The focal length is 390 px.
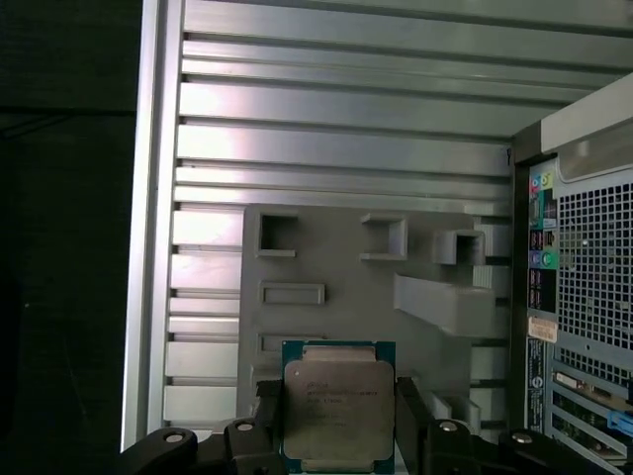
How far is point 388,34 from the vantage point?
0.379m

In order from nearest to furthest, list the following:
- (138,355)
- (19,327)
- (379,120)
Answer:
1. (138,355)
2. (379,120)
3. (19,327)

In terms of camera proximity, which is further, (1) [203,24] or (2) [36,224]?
(2) [36,224]

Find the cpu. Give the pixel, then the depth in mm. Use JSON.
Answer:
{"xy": [337, 408], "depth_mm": 150}

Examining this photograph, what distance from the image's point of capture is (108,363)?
115.7cm

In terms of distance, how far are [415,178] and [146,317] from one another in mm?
283

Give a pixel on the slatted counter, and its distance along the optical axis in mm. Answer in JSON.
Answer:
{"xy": [347, 149], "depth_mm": 373}

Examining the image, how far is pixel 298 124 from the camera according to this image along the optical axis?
371 mm

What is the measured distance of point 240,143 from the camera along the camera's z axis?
0.365m

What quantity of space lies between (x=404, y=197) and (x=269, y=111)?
151 millimetres

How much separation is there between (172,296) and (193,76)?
8.09 inches

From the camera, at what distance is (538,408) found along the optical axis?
1.193 feet

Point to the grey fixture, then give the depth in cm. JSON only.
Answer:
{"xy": [326, 253], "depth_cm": 36.2}

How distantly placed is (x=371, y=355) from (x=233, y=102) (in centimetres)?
29.1

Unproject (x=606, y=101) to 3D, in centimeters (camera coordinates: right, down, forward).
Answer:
(19.7, -9.5, 26.2)

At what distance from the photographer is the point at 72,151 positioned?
1161mm

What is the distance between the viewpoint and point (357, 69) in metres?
0.376

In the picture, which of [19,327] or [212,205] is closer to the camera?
[212,205]

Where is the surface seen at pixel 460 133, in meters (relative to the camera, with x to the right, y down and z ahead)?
(0.143, -0.106, 0.382)

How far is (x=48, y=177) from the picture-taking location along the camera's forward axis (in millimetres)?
1155
